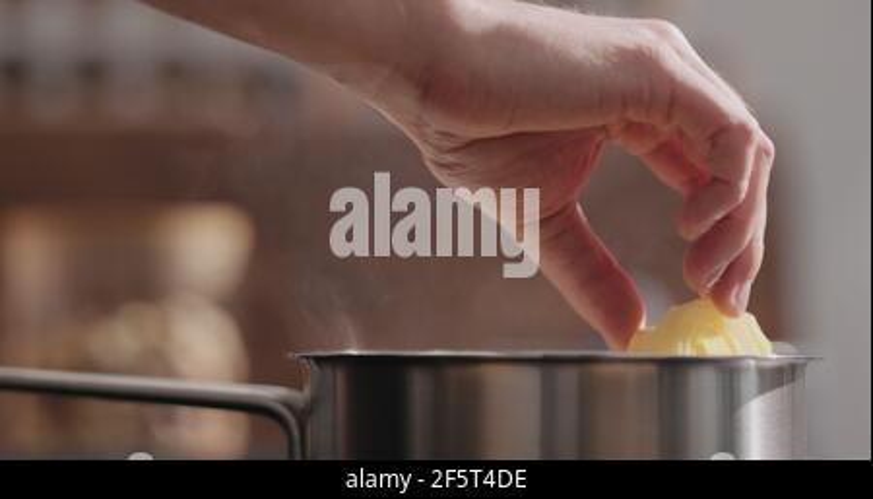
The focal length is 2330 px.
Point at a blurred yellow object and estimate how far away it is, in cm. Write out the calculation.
Location: (701, 332)
Opposite edges: (635, 334), (763, 332)
Apparent size = √((763 - 635)² + (334 - 332)²) = 128 px
Actual size ≈ 4.3 cm
Distance from the camera = focal length × actual size / apparent size = 2330 × 4.3 / 128 = 78.3 cm
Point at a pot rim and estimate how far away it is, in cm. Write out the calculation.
Location: (538, 354)
Opposite edges: (290, 354), (817, 358)
Apparent size = √((817 - 290)² + (358 - 354)²) = 527 px
Actual size ≈ 15.8 cm
Distance from the camera = focal length × actual size / apparent size = 2330 × 15.8 / 527 = 69.9 cm
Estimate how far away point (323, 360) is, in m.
0.730
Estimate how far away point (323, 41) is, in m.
0.779
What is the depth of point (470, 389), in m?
0.703
